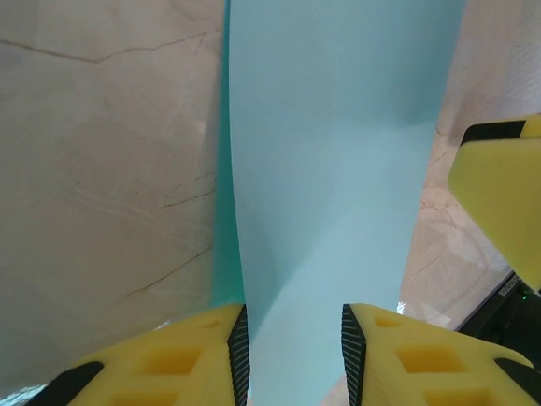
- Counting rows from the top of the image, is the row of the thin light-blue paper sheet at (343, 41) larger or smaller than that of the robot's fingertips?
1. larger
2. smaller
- 2
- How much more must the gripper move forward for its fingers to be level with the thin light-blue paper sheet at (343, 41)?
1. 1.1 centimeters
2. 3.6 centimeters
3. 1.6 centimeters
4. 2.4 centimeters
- 2
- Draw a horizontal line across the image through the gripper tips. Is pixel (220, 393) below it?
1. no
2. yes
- 2
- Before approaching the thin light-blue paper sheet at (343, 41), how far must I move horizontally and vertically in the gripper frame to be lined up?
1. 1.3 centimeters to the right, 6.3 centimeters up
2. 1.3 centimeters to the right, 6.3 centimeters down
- 1
